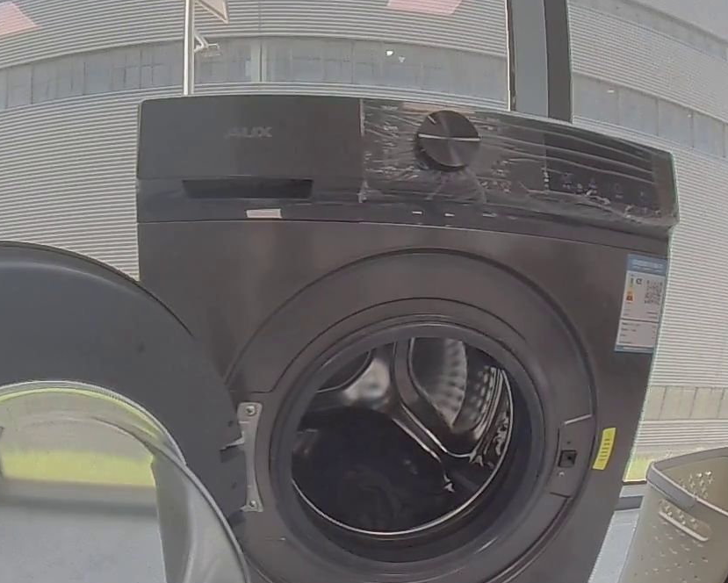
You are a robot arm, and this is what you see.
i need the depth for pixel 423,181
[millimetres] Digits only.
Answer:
449
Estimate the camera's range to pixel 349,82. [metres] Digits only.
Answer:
1.094
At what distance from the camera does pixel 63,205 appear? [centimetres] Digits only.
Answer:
99.2
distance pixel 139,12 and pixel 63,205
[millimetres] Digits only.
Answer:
528
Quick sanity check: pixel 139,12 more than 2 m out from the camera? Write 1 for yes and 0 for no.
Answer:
0
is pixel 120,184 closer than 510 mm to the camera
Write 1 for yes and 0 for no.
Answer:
0
